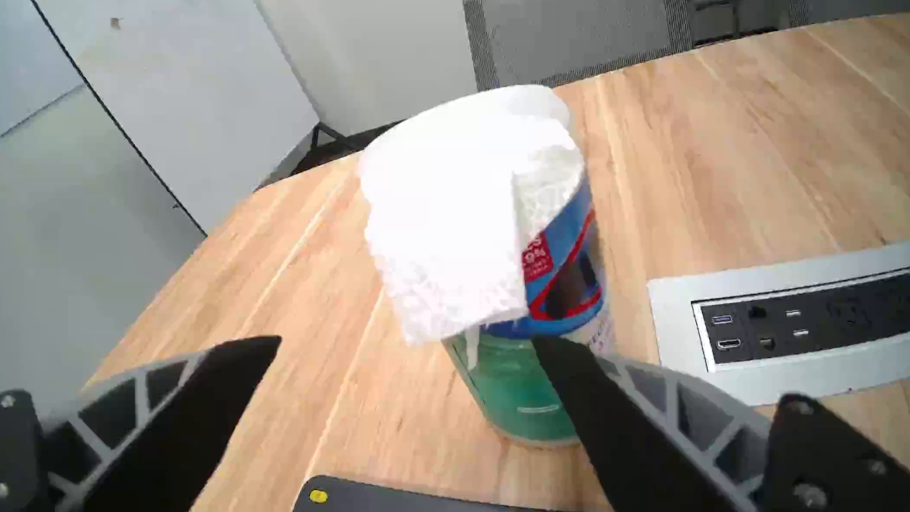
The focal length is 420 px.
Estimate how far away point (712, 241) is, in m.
0.342
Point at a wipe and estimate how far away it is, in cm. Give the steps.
Position in the image: (465, 181)
Edge pixels: (366, 241), (579, 183)
Apparent size = sqrt((579 - 366)^2 + (241 - 183)^2) = 221 px
True size ≈ 8.5 cm
Depth = focal length * true size / apparent size = 420 * 8.5 / 221 = 16.2 cm
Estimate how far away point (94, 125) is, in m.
1.732
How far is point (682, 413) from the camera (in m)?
0.069
